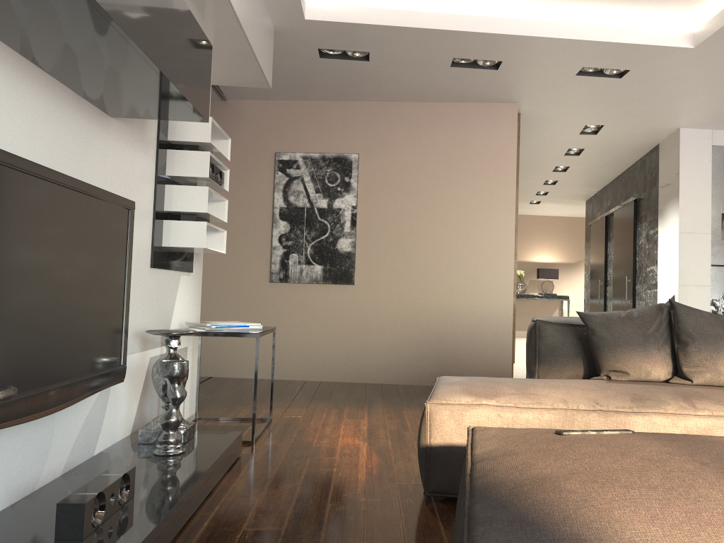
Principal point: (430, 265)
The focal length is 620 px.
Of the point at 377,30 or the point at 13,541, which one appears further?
the point at 377,30

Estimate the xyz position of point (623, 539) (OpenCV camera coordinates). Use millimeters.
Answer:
(306, 434, 985)

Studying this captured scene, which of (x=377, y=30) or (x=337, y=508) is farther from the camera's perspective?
(x=377, y=30)

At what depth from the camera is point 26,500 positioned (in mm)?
1915

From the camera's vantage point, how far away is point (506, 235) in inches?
214

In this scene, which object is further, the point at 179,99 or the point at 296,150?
the point at 296,150

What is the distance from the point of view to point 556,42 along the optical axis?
4.17 metres

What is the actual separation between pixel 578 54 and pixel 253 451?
3330mm

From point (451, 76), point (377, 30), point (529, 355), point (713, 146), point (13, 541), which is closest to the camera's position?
point (13, 541)

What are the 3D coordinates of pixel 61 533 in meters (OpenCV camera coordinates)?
(-0.97, 0.70, 1.63)

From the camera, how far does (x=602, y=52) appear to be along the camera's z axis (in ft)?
14.1

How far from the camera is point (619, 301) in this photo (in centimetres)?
811

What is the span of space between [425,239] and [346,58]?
5.48 ft

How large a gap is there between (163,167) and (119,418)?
123 centimetres

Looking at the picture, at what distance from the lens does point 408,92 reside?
530 centimetres

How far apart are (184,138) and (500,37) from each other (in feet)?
7.04

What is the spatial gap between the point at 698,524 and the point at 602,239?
8.46 meters

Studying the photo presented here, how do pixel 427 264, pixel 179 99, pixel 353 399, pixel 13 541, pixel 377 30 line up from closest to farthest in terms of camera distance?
1. pixel 13 541
2. pixel 179 99
3. pixel 377 30
4. pixel 353 399
5. pixel 427 264

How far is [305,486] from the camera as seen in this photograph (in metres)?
2.50

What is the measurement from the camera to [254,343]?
217 inches

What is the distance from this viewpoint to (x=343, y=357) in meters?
5.47

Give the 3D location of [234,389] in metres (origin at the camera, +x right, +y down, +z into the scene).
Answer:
(-1.54, 0.97, 4.88)

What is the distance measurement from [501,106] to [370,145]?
3.97 feet
